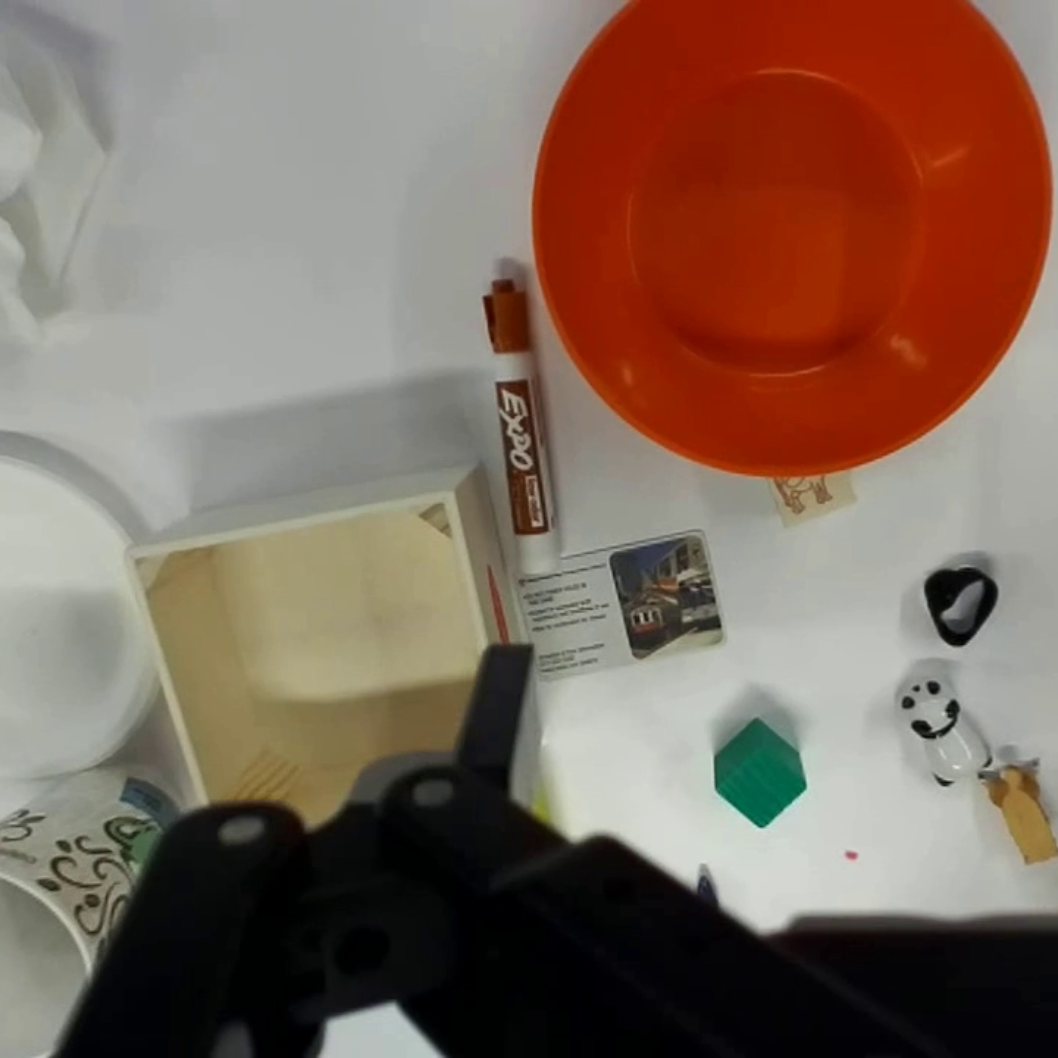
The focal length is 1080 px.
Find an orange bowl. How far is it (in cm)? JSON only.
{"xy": [794, 221], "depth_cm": 42.7}
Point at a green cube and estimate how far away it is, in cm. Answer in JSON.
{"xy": [758, 772], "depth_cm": 47.3}
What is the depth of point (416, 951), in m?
0.115
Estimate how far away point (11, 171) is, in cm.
42.8
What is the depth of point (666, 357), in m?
0.428
